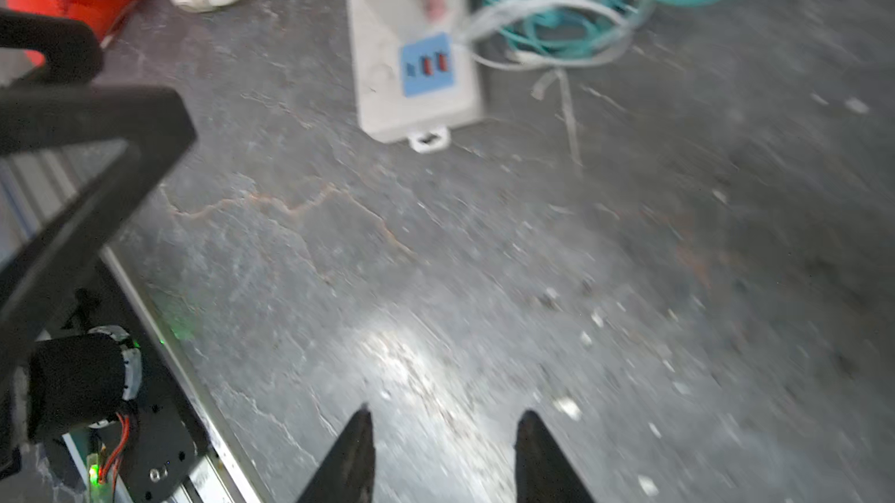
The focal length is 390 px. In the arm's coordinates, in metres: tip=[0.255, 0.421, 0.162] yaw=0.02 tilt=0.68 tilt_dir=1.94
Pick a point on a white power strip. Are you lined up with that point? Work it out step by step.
White power strip: pixel (419, 95)
Where the gripper would land if lowered vertically: (510, 334)
Error right in the picture ~ -0.047 m
Error up in the picture ~ 0.136 m
Picture right, in the arm's axes = (cos(yaw), sin(yaw)) = (cos(0.02), sin(0.02)) = (1.000, 0.020)
Picture up, in the arm's axes = (-sin(yaw), cos(yaw)) = (-0.020, 1.000)
Move = error right * picture right + error up * picture up = -0.047 * (1.000, 0.020) + 0.136 * (-0.020, 1.000) = (-0.050, 0.135) m
New position = tip + move = (0.255, 0.421) + (-0.050, 0.135) = (0.205, 0.556) m
Length of the move = sqrt((-0.050)**2 + 0.135**2) = 0.144 m
Lined up (within 0.02 m)? 0.144 >= 0.02, so no
